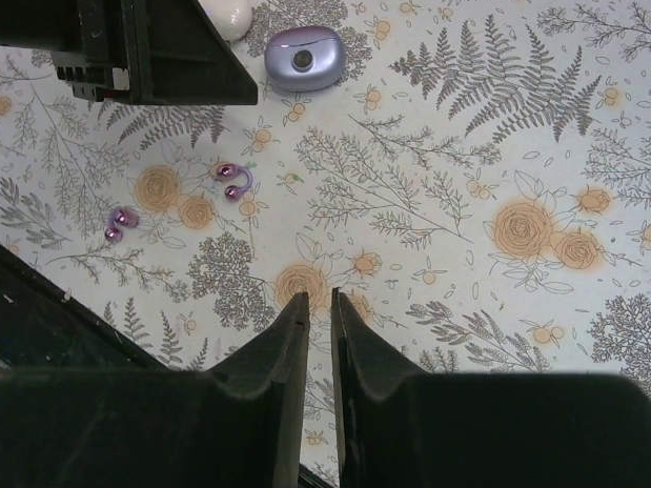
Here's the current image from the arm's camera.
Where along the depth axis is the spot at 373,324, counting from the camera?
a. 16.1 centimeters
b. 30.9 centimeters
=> b. 30.9 centimeters
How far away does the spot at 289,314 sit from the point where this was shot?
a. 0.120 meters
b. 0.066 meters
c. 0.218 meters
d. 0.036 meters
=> a. 0.120 meters
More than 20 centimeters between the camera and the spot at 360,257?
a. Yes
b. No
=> a. Yes
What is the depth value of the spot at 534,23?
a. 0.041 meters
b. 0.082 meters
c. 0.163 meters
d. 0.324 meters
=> d. 0.324 meters
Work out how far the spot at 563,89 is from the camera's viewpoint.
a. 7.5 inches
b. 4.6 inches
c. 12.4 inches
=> c. 12.4 inches
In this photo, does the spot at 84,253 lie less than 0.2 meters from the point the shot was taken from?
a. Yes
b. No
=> b. No
